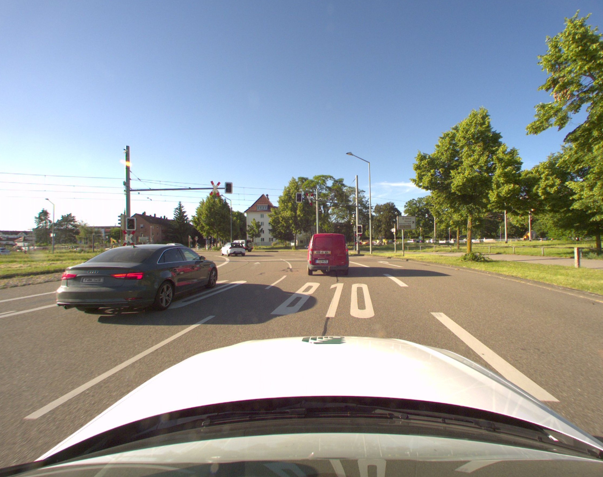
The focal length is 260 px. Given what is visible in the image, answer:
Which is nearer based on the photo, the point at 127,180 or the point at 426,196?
the point at 426,196

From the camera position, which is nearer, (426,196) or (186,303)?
(186,303)

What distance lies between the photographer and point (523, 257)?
16477mm

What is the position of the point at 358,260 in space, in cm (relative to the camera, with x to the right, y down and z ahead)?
(431, 161, 1939)

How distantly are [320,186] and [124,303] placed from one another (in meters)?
42.8

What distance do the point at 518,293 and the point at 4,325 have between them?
11.3 metres

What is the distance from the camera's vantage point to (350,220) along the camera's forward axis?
52.5 m

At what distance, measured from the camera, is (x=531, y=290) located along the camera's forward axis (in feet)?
23.0

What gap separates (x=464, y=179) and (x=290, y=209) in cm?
3017

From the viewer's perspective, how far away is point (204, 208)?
166 feet

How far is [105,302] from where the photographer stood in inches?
182

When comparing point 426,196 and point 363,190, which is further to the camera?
point 363,190

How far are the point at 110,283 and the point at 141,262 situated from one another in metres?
0.65

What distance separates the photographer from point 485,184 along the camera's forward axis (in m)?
14.2

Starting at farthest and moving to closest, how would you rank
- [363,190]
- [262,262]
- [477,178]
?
[363,190] → [262,262] → [477,178]

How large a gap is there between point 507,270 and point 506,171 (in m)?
5.79

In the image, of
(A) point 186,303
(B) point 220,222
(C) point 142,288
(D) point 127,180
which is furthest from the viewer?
(B) point 220,222

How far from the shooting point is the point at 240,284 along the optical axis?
8.87 m

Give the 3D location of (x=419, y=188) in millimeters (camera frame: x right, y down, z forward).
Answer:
(7678, -3216, 16340)

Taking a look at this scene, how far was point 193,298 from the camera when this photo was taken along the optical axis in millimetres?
6910

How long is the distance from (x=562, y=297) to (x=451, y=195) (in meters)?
11.3

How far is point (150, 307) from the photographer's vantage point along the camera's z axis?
5395 millimetres

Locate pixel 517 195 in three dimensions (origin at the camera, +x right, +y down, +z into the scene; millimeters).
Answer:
(12751, -2476, 14494)
